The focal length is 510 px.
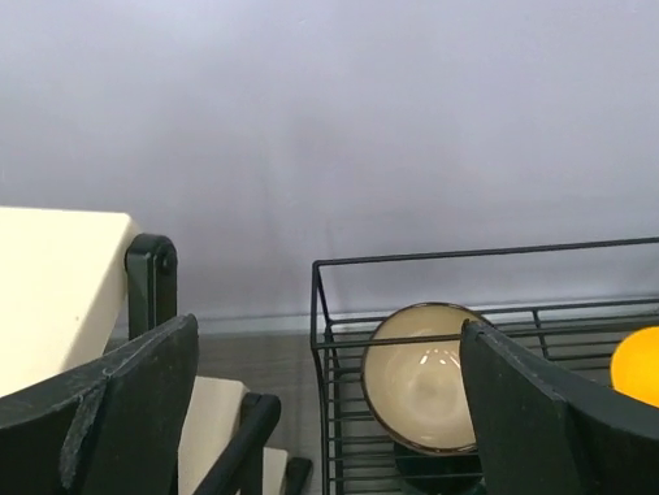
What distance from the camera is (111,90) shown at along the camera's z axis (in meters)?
0.423

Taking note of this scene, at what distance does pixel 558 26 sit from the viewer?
0.376 m

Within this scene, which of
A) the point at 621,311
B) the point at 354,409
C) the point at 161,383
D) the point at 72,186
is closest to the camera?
the point at 161,383

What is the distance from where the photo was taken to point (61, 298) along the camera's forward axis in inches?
8.29

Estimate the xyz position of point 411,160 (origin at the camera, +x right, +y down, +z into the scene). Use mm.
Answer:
(77, -82, 482)

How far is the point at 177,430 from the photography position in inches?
5.12

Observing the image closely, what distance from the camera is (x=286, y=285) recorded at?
2.109 ft

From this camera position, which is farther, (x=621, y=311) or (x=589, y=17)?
(x=621, y=311)

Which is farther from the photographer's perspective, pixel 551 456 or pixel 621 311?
pixel 621 311

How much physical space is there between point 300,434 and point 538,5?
49.3cm

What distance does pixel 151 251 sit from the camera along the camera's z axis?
22.6cm

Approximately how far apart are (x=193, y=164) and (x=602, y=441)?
465mm

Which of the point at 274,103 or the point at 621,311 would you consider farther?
the point at 621,311

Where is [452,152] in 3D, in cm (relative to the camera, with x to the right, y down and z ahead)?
(11.4, -8.7, 47.3)

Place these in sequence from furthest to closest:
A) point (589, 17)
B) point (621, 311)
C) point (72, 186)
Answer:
point (621, 311), point (72, 186), point (589, 17)

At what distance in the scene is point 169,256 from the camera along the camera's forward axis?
0.236m

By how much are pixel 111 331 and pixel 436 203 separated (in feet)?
1.237

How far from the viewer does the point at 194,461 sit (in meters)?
0.366

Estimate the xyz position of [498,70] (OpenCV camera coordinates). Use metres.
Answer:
(0.134, -0.140, 0.406)

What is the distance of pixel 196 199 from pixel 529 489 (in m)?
0.477

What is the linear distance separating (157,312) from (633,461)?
0.678 ft

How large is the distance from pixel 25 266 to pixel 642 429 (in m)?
0.236

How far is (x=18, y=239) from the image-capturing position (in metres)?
0.234
